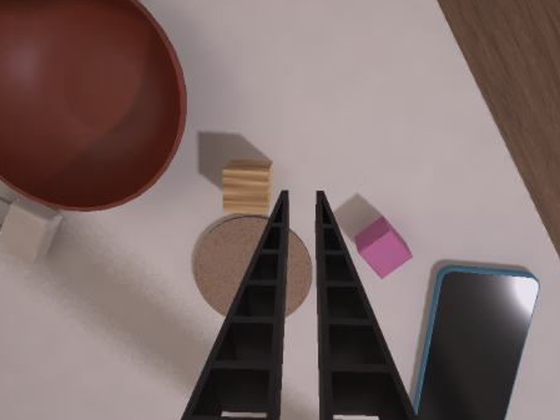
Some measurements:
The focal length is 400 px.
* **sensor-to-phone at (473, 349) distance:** 33 centimeters
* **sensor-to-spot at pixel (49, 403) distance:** 39 centimeters
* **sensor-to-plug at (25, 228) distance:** 31 centimeters
